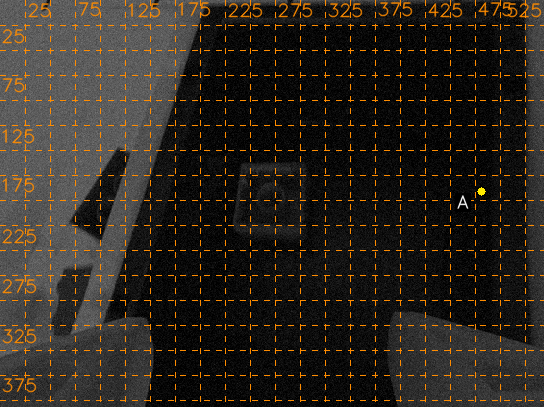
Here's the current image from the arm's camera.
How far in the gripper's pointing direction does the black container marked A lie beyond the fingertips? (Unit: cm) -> ~4.8 centimeters.
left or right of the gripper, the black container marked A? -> Right.
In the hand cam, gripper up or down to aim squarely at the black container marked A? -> Up.
